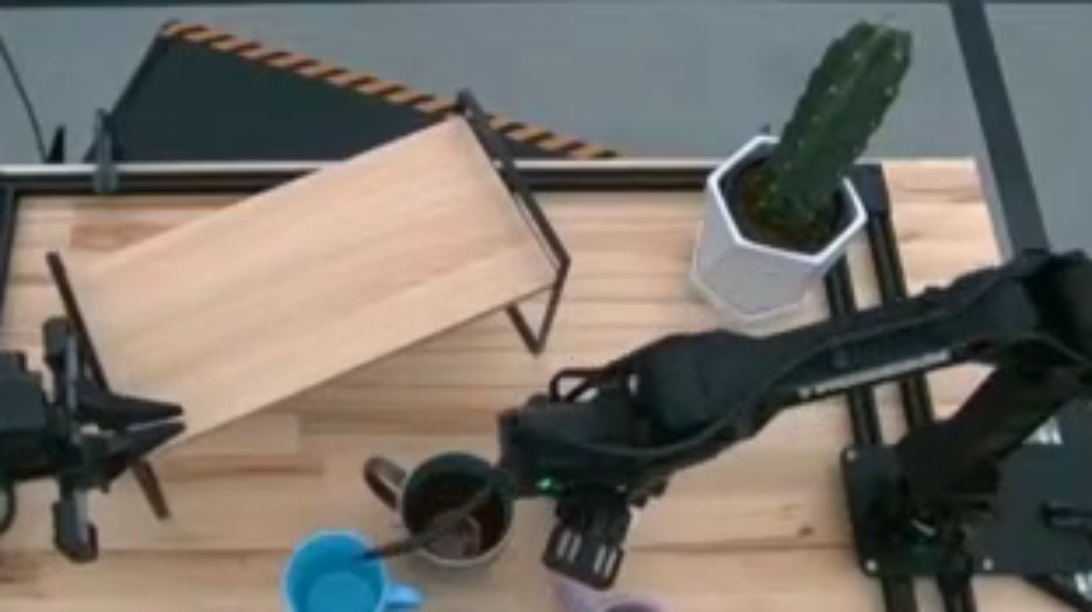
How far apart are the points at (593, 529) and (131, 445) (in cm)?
35.1
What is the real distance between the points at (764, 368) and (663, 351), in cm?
6.3
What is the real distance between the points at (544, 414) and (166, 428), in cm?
28.4
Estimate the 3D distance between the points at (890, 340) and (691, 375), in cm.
11.8
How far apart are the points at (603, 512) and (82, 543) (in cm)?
38.5
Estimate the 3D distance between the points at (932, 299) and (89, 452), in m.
0.568
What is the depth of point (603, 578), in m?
0.833
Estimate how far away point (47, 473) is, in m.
0.819
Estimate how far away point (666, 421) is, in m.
0.695
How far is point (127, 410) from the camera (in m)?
0.837
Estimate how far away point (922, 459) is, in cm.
89.7
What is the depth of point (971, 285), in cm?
65.9
